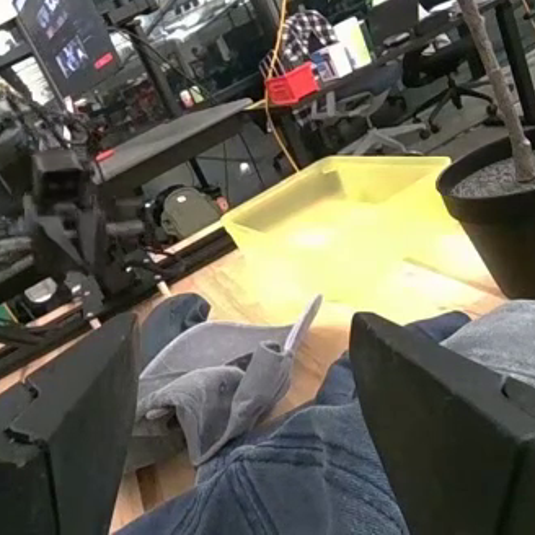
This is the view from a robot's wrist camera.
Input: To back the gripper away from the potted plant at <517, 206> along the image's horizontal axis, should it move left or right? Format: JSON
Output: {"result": "left"}
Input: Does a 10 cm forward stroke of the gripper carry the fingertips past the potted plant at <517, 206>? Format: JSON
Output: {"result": false}
